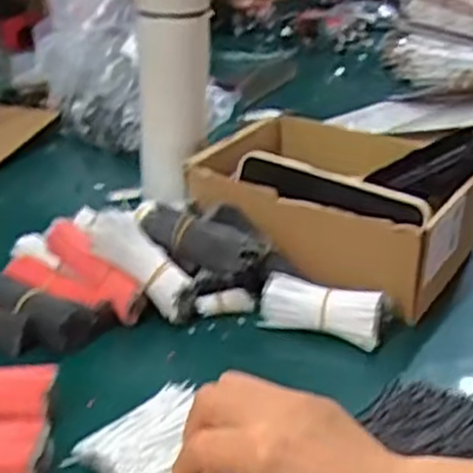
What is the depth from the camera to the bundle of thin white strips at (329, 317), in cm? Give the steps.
Edge pixels: (260, 300), (381, 324)
Actual size across the view ≈ 9.0 cm
Apparent size = √((381 - 260)² + (324 - 300)²) = 123 px
Focal length ≈ 750 px
Distance from the camera = focal length · actual size / apparent size = 750 · 9.0 / 123 = 54.9 cm
